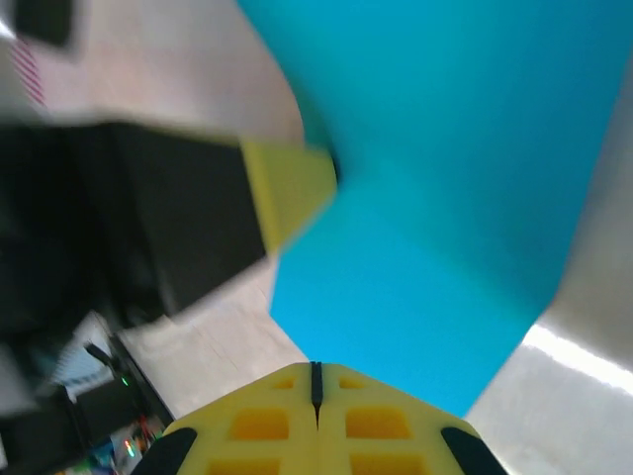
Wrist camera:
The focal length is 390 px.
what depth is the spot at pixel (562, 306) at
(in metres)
0.093 metres
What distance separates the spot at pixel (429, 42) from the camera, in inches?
4.0 inches
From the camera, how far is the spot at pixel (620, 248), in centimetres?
8.2 centimetres
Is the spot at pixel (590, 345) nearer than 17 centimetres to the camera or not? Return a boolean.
true
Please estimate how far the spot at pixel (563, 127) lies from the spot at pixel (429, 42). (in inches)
1.6 inches
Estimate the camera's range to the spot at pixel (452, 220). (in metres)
0.110 metres
